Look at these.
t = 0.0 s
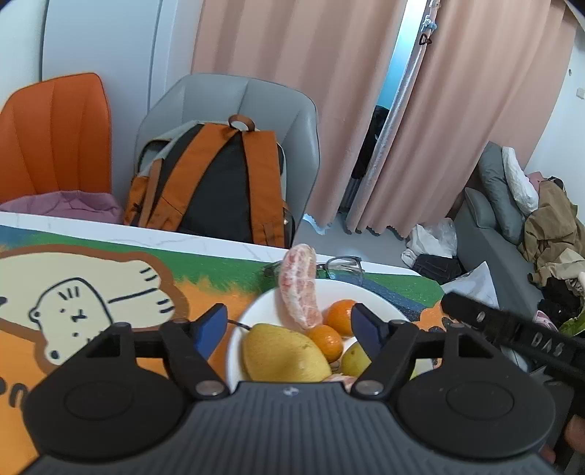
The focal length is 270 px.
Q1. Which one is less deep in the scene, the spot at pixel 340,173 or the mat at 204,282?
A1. mat at 204,282

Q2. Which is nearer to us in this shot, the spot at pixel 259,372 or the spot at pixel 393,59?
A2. spot at pixel 259,372

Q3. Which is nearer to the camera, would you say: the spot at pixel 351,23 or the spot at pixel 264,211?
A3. spot at pixel 264,211

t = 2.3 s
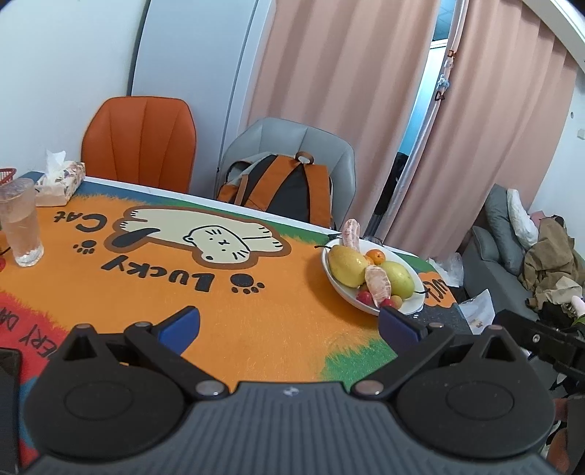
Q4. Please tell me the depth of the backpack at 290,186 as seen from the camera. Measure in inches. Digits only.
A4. 33.1

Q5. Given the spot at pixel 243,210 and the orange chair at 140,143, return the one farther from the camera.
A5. orange chair at 140,143

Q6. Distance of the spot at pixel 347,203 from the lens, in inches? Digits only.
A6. 34.9

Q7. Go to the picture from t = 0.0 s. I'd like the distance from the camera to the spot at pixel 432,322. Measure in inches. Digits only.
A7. 13.4

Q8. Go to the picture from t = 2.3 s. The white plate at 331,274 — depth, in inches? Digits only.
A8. 18.0

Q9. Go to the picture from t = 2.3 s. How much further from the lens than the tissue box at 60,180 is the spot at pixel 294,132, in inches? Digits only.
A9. 21.0

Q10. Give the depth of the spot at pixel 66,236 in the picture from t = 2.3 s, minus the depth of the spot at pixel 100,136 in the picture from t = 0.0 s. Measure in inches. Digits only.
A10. -10.5

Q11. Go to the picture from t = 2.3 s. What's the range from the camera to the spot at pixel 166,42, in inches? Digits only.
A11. 32.5

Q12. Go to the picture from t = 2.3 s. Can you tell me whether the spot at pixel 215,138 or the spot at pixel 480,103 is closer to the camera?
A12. spot at pixel 215,138

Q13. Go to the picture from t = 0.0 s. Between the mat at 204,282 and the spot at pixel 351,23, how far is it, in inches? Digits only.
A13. 51.8

